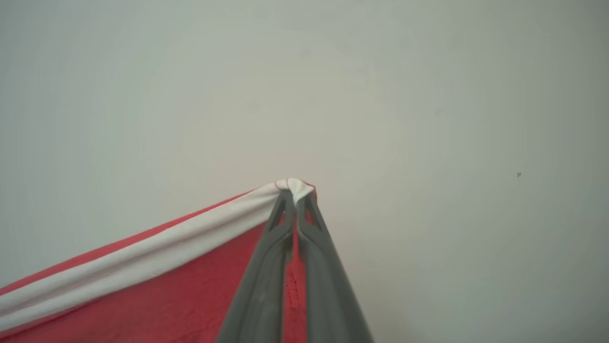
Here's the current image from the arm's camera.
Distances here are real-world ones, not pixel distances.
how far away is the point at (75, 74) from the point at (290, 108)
0.37 m.
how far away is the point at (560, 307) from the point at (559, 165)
0.22 m.
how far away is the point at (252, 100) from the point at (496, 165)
0.37 m.
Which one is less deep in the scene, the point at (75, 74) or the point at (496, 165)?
The point at (496, 165).
